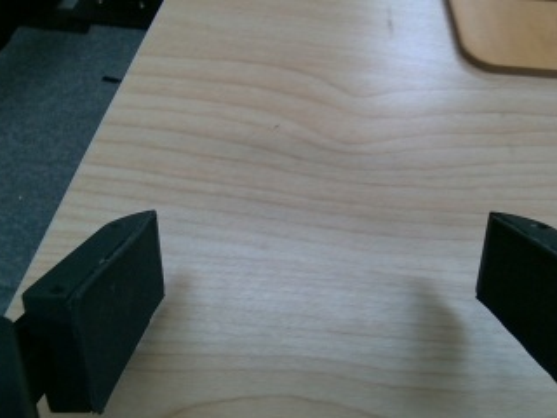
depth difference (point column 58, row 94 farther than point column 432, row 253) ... 0.999 m
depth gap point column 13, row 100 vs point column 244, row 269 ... 0.989 m
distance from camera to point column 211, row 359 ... 0.103 m
